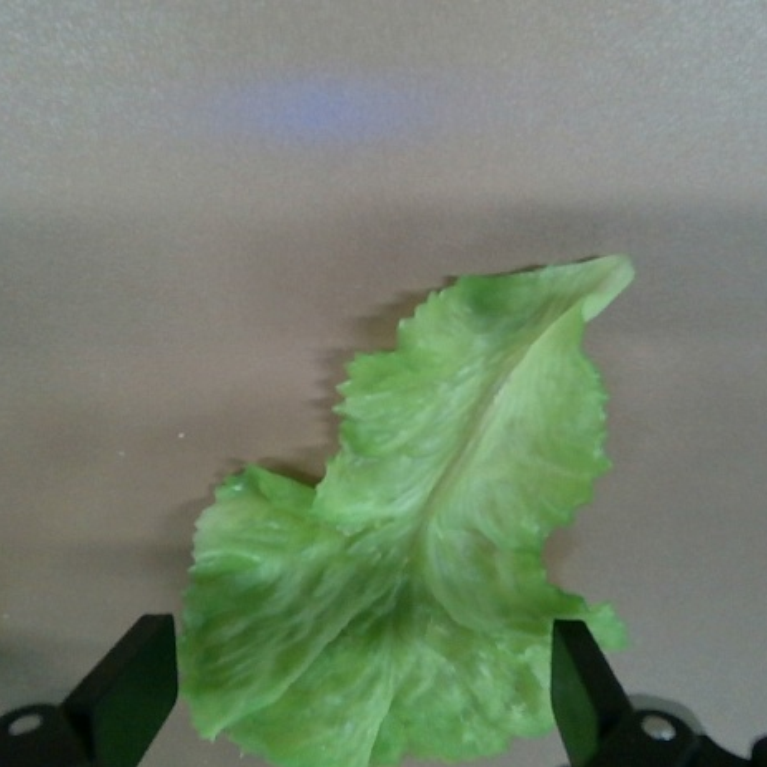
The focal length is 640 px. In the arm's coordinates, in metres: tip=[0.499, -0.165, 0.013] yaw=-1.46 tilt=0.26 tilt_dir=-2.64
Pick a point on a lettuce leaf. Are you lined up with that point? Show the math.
Lettuce leaf: at (368, 612)
Spot straight below the gripper: (368, 617)
Gap right in the image ≈ 0.000 m
Gap up in the image ≈ 0.002 m
Image right, in the arm's axes = (cos(yaw), sin(yaw)) = (cos(-1.46), sin(-1.46)) = (0.111, -0.994)
Image up, in the arm's axes = (-sin(yaw), cos(yaw)) = (0.994, 0.111)
Move = gap right × image right + gap up × image up = 0.000 × (0.111, -0.994) + 0.002 × (0.994, 0.111) = (0.002, 0.000) m
New position = tip + move = (0.499, -0.165) + (0.002, 0.000) = (0.501, -0.165) m
Distance to move = √(0.002² + 0.000²) = 0.002 m
Lined up (within 0.02 m)? 0.002 < 0.02, so yes
